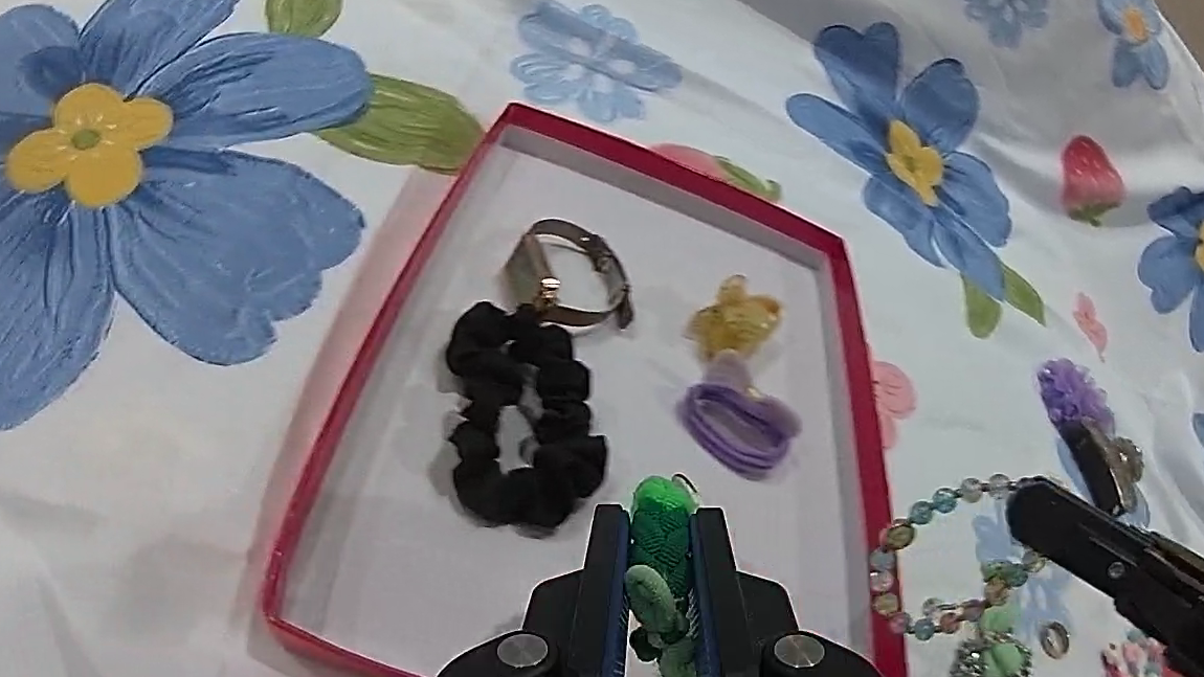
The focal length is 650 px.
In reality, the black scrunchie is 4.8 cm wide.
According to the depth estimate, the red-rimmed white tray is 17.8 cm from the camera.
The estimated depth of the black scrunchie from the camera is 23.5 cm.
